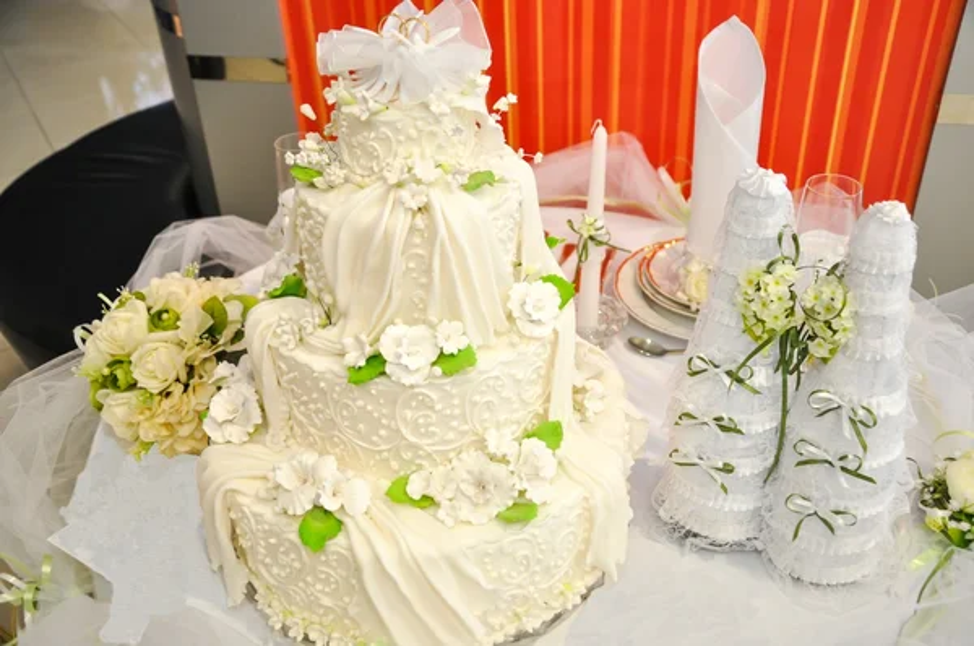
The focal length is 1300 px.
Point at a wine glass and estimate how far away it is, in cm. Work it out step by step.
Position in the image: (828, 216)
Edges: (817, 263), (836, 174)
Size in the image = sqrt((836 - 817)^2 + (263 - 174)^2) = 91 px
Physical size: about 9.9 cm
Distance = focal length * physical size / size in the image = 1300 * 9.9 / 91 = 141.4 cm
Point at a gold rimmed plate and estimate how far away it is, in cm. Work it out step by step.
Position in the image: (645, 304)
Edges: (619, 267), (680, 340)
Size in the image = sqrt((680 - 619)^2 + (340 - 267)^2) = 95 px
Physical size: about 11.4 cm
Distance = focal length * physical size / size in the image = 1300 * 11.4 / 95 = 156.0 cm
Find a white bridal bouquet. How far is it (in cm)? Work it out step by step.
Position in the image: (168, 362)
Edges: (138, 455), (195, 268)
Size in the image = sqrt((195 - 138)^2 + (455 - 268)^2) = 195 px
Physical size: about 20.7 cm
Distance = focal length * physical size / size in the image = 1300 * 20.7 / 195 = 138.0 cm
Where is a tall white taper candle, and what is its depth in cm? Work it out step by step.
Position in the image: (594, 252)
Edges: (588, 328), (601, 120)
Size in the image = sqrt((601 - 588)^2 + (328 - 120)^2) = 208 px
Physical size: about 23.5 cm
Distance = focal length * physical size / size in the image = 1300 * 23.5 / 208 = 146.9 cm
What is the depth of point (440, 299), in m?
1.156
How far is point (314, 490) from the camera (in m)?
1.171
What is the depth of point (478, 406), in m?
1.175
